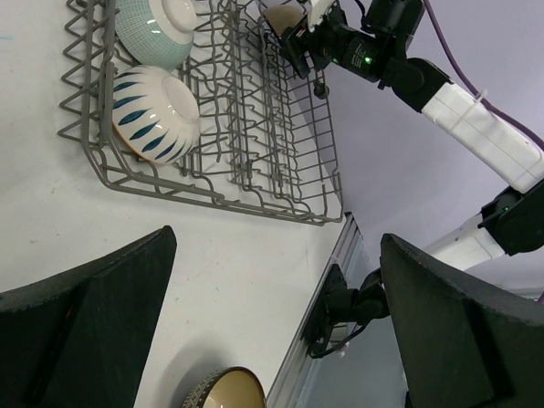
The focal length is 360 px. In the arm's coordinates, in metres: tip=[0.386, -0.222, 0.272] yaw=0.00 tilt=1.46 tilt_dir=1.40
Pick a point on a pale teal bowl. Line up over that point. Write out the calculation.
Pale teal bowl: at (157, 16)
Going straight down, the gripper lands at: (10, 300)
Gap right in the picture: about 0.015 m
Gap up in the picture: about 0.310 m
Picture right, in the arm's axes = (cos(yaw), sin(yaw)) = (cos(0.00), sin(0.00)) = (1.000, 0.000)
Picture up, in the arm's axes = (-sin(yaw), cos(yaw)) = (0.000, 1.000)
Move = gap right * picture right + gap up * picture up = 0.015 * (1.000, 0.000) + 0.310 * (0.000, 1.000) = (0.015, 0.310) m
New position = tip + move = (0.386, -0.222) + (0.015, 0.310) = (0.401, 0.088) m
Length of the move = sqrt(0.015^2 + 0.310^2) = 0.310 m
Already lined up (within 0.02 m)? 0.310 >= 0.02, so no
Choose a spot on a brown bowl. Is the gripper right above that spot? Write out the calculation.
Brown bowl: at (232, 390)
Going straight down, the gripper lands at: (10, 300)
Gap right in the picture: about 0.237 m
Gap up in the picture: about -0.061 m
Picture right, in the arm's axes = (cos(yaw), sin(yaw)) = (cos(0.00), sin(0.00)) = (1.000, 0.000)
Picture up, in the arm's axes = (-sin(yaw), cos(yaw)) = (0.000, 1.000)
Move = gap right * picture right + gap up * picture up = 0.237 * (1.000, 0.000) + (-0.061) * (0.000, 1.000) = (0.237, -0.061) m
New position = tip + move = (0.386, -0.222) + (0.237, -0.061) = (0.623, -0.283) m
Length of the move = sqrt(0.237^2 + (-0.061)^2) = 0.245 m
Lined up (within 0.02 m)? 0.245 >= 0.02, so no
